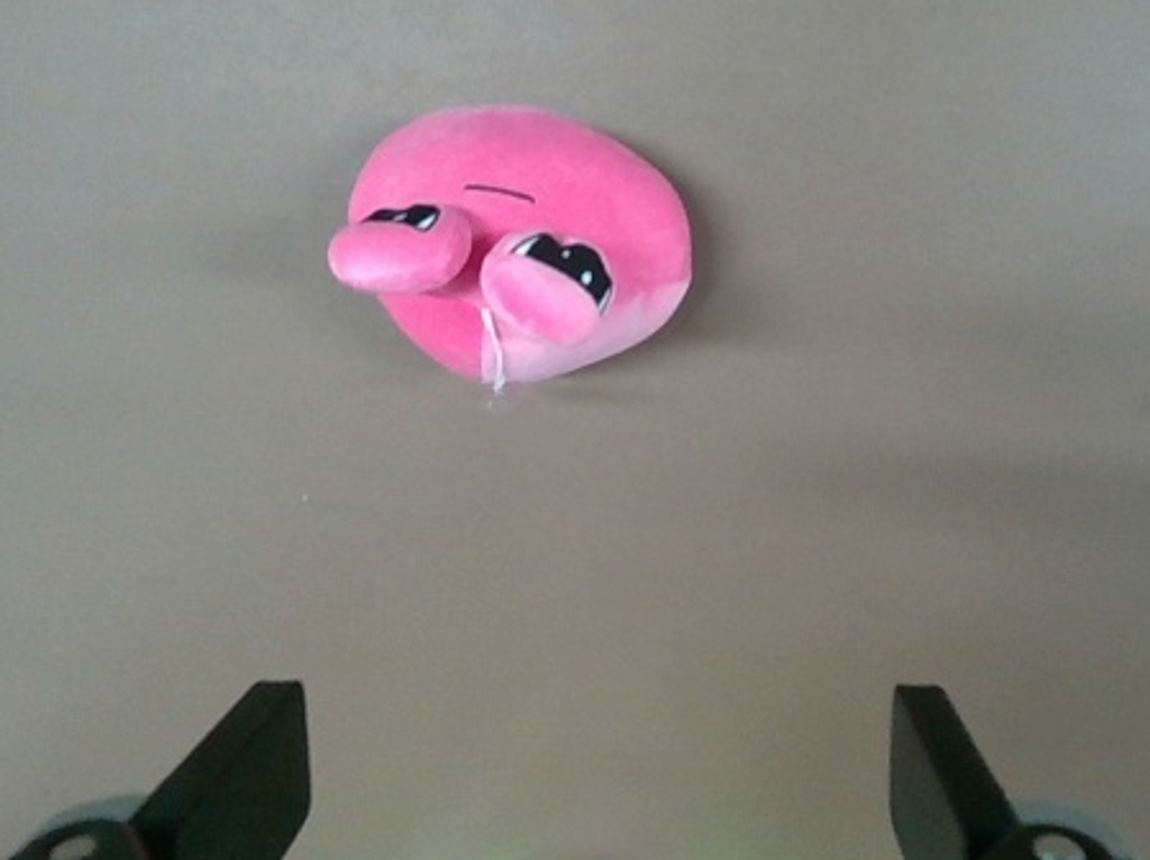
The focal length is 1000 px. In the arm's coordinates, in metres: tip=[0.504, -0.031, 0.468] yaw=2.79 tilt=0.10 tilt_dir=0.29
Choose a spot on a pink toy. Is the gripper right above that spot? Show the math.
Pink toy: pixel (510, 234)
Going straight down, the gripper lands at: (705, 368)
Gap right in the image ≈ -0.080 m
Gap up in the image ≈ 0.084 m
Image right, in the arm's axes = (cos(yaw), sin(yaw)) = (cos(2.79), sin(2.79)) = (-0.939, 0.344)
Image up, in the arm's axes = (-sin(yaw), cos(yaw)) = (-0.344, -0.939)
Move = gap right * image right + gap up * image up = -0.080 * (-0.939, 0.344) + 0.084 * (-0.344, -0.939) = (0.046, -0.106) m
Target = tip + move = (0.504, -0.031) + (0.046, -0.106) = (0.550, -0.137) m
Distance to move = sqrt(0.046^2 + (-0.106)^2) = 0.116 m
Lined up (within 0.02 m)? 0.116 >= 0.02, so no
